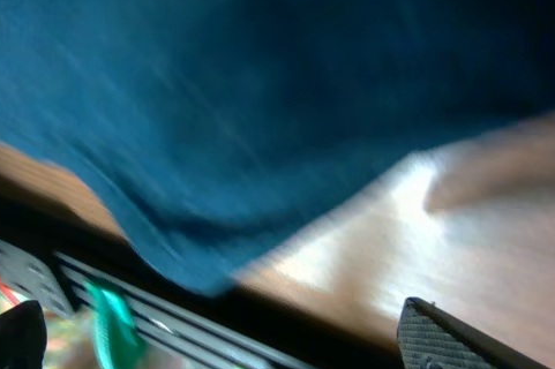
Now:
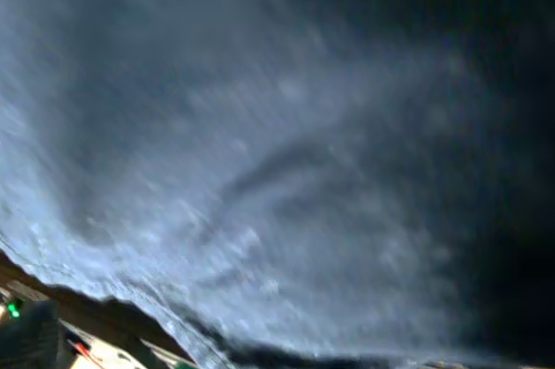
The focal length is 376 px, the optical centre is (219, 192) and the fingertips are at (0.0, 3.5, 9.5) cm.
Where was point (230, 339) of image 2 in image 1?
[163, 212]
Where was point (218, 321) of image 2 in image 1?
[156, 193]
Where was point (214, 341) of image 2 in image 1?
[148, 215]
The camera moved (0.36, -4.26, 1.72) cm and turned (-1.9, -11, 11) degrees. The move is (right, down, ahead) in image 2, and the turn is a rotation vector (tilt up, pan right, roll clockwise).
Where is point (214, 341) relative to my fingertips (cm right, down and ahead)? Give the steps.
Match in image 1: (148, 215)
Lens distortion: small
With the camera's turn undone = (148, 215) rotated by (1.9, 11, -11) degrees = (225, 208)
Shift in y = 208 − 341 = -133 px
Pixels from centre = 208 − 192 = 16 px
Depth = (focal length × move down − pixels from centre × move ahead) / shift = (376 × (-4.26) − 16 × 1.72) / (-133) = (-1601.76 − 27.52) / (-133) = -1629.28 / (-133) = 12.3 cm
Right of the camera = (x − centre x) × depth / focal length = (214 − 219) × 12.3 / 376 = -0.2 cm
Down from the camera = (y − centre y) × depth / focal length = (341 − 192) × 12.3 / 376 = 4.9 cm
From the fingertips = (right, down, depth) − fingertips = (-0.2, 4.9, 12.3) − (0.0, 3.5, 9.5) = (-0.2, 1.4, 2.8) cm
If I closed now, would that point be between the fingertips? no
